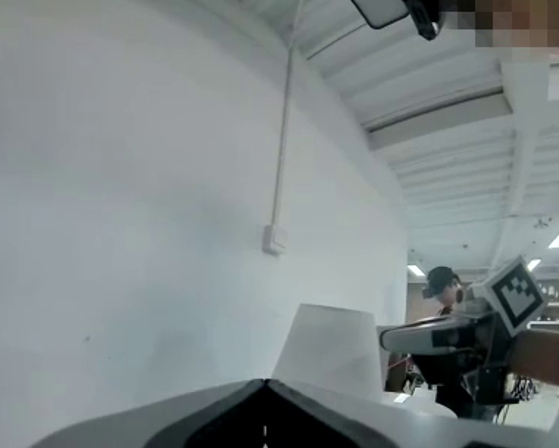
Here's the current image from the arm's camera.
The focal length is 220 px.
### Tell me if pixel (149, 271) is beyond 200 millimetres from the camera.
yes

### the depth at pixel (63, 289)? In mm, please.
333 millimetres

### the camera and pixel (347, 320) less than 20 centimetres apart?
no

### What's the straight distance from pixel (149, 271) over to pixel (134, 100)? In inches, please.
18.7 inches

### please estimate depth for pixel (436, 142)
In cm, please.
181.3 centimetres

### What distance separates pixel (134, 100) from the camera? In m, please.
0.530 metres

